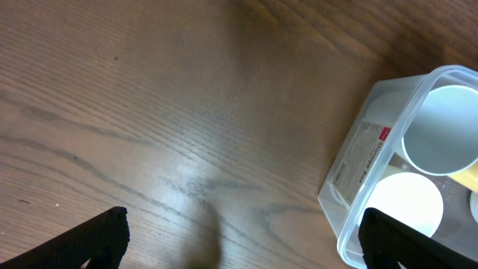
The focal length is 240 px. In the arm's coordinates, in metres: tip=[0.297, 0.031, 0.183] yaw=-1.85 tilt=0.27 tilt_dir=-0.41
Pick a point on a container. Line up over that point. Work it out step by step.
Container: pixel (397, 96)
Going straight down, the gripper lands at: (234, 132)
Error right in the picture ≈ 0.147 m
Error up in the picture ≈ 0.046 m
Picture right, in the arm's axes = (cos(yaw), sin(yaw)) = (cos(-1.85), sin(-1.85)) = (-0.276, -0.961)
Picture up, in the arm's axes = (-sin(yaw), cos(yaw)) = (0.961, -0.276)
Move = error right × picture right + error up × picture up = 0.147 × (-0.276, -0.961) + 0.046 × (0.961, -0.276) = (0.004, -0.154) m
Goal = tip + move = (0.297, 0.031) + (0.004, -0.154) = (0.301, -0.123) m
Length of the move = √(0.004² + (-0.154)²) = 0.154 m
Lined up already (within 0.02 m)? 0.154 ≥ 0.02, so no
